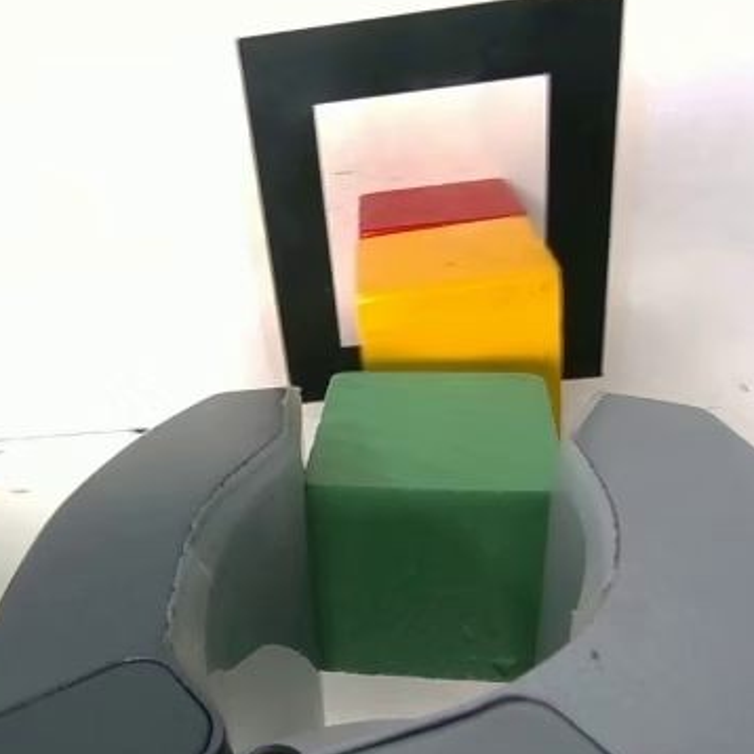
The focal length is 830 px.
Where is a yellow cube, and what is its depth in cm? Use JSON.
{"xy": [460, 302], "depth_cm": 16.1}
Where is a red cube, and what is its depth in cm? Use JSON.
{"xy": [439, 205], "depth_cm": 20.9}
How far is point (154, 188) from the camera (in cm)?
23.3
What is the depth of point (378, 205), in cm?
21.7
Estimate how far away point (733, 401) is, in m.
0.256
